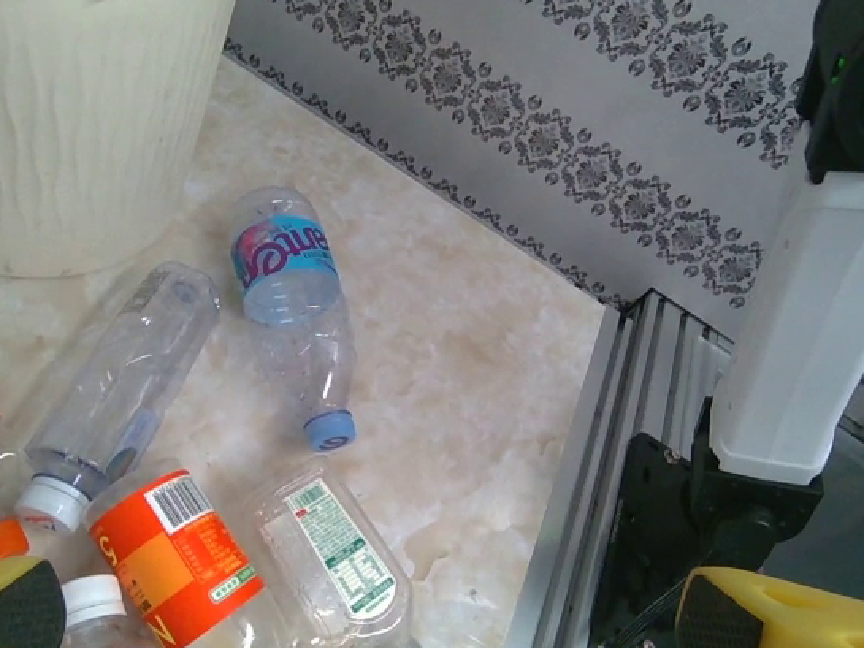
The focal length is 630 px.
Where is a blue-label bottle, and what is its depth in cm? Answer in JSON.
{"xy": [289, 274], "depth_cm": 41.8}
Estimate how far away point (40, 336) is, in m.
0.402
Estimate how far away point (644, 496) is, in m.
0.491
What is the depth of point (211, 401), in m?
0.422
